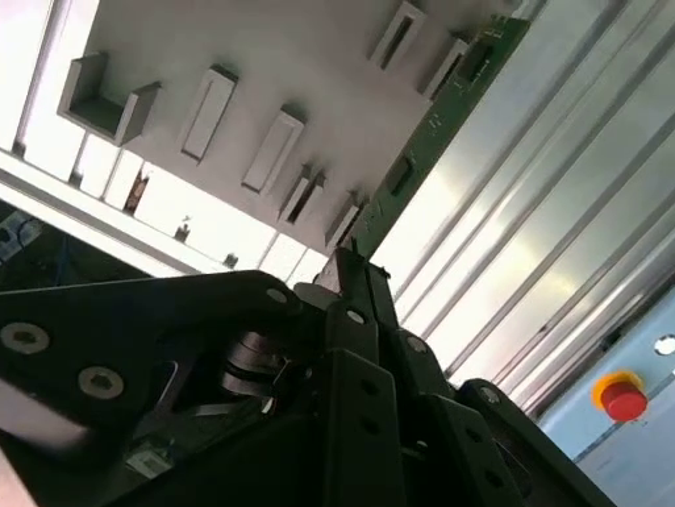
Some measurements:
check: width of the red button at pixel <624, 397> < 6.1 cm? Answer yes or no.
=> yes
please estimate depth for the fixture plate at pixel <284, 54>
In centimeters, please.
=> 30.8 cm
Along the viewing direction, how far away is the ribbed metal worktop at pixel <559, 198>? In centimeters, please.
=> 35.5 cm
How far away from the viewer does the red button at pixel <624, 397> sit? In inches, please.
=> 14.8 in
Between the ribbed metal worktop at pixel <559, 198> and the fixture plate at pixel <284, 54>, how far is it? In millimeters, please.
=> 205 mm
